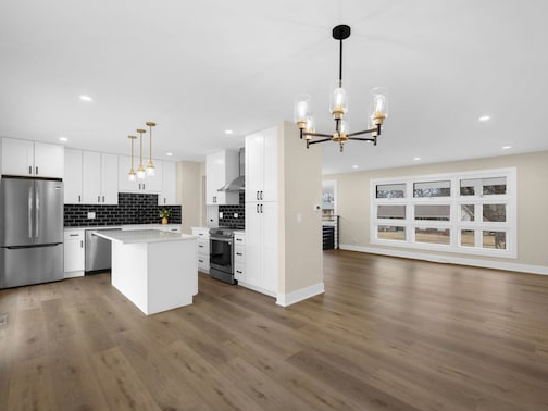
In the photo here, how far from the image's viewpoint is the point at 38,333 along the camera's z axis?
2.92 m

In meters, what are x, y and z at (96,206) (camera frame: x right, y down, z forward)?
(-3.71, 0.01, 5.92)

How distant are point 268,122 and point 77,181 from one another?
412 centimetres

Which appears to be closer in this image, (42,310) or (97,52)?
(97,52)

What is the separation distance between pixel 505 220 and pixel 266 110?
5.90 meters

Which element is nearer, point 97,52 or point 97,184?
point 97,52

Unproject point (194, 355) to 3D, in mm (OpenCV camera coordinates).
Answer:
(-698, 1312, 2463)

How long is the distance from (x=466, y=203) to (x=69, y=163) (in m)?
8.57

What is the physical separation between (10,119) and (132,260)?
242 centimetres

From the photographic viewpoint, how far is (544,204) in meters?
5.38

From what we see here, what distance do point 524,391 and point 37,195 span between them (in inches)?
257

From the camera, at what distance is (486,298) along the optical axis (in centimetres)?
394

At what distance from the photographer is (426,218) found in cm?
718

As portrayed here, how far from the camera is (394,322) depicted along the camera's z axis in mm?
3125

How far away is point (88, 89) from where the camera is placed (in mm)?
2789

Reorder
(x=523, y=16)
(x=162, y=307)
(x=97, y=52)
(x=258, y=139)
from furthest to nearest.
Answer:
(x=258, y=139) → (x=162, y=307) → (x=97, y=52) → (x=523, y=16)

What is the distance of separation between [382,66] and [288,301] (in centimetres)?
289

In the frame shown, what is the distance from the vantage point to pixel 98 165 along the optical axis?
570cm

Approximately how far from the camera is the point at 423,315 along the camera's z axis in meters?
3.30

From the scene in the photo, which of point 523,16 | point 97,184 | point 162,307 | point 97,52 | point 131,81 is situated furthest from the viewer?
point 97,184

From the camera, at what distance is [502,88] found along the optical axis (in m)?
2.67

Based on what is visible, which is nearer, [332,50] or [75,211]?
[332,50]

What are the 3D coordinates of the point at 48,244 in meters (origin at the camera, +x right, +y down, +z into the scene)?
(-3.83, 0.66, 4.84)
